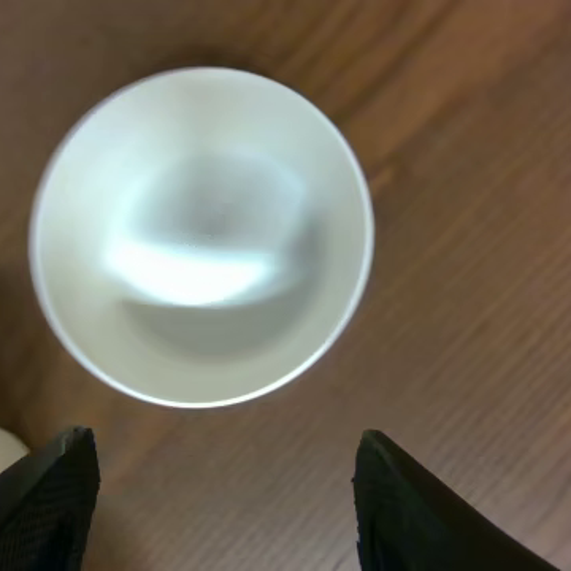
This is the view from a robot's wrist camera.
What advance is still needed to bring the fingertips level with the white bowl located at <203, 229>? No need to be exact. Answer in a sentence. The remaining forward travel before the fingers are even with the white bowl located at <203, 229> is 0.14 m.
